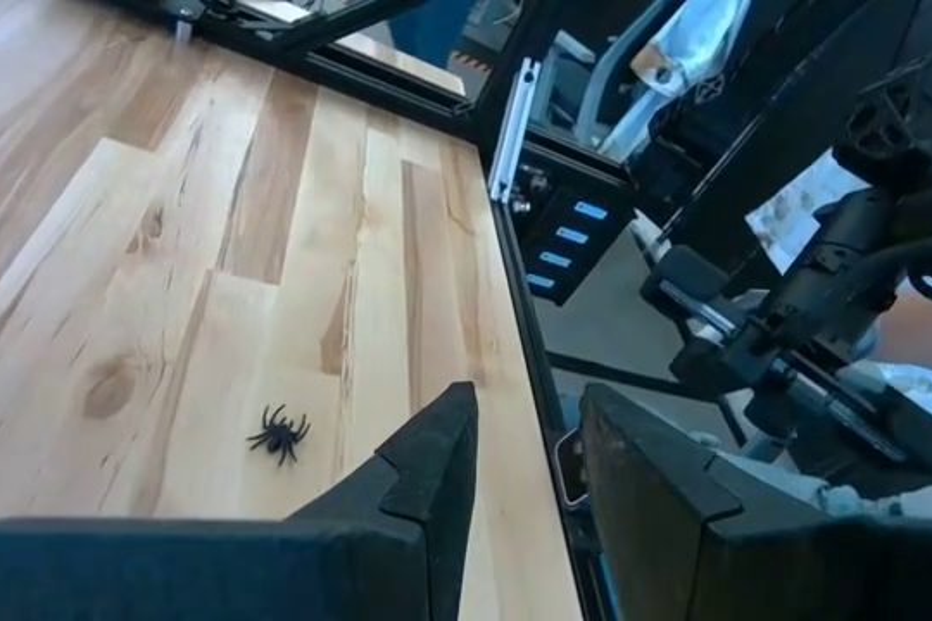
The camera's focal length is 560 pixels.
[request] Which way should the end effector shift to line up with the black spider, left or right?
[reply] left
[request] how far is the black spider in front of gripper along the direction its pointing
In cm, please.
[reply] ~15.7 cm
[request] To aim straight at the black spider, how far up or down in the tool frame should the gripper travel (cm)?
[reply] down 10.5 cm
